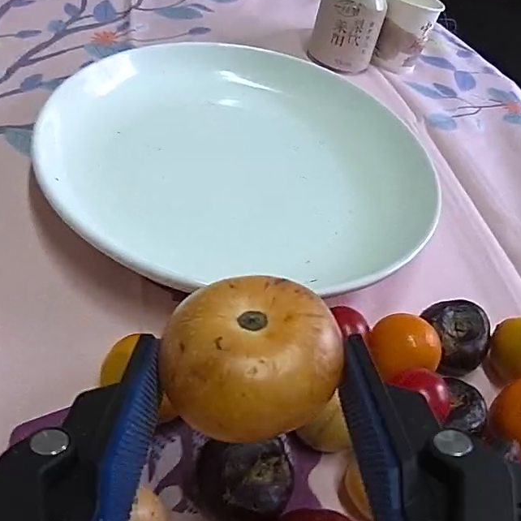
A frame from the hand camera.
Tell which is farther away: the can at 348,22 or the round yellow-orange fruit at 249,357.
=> the can
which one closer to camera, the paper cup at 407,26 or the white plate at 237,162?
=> the white plate
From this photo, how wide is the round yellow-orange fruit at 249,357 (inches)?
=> 1.7in
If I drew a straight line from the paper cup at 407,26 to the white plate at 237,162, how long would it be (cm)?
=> 26.8cm
